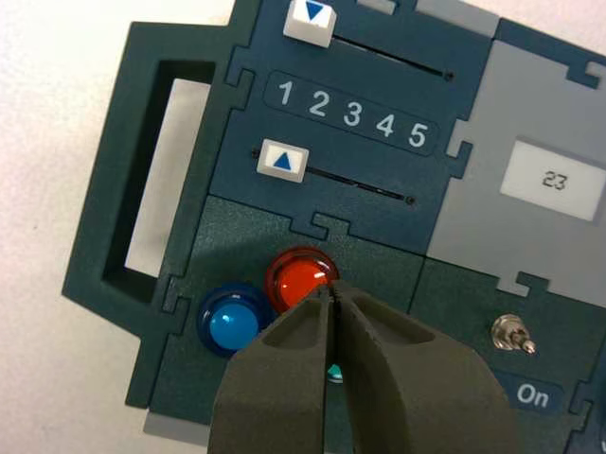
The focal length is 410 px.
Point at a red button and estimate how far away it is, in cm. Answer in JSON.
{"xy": [303, 269], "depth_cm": 17.1}
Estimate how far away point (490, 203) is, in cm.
18.4
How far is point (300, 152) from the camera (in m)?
0.16
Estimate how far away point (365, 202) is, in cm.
17.9
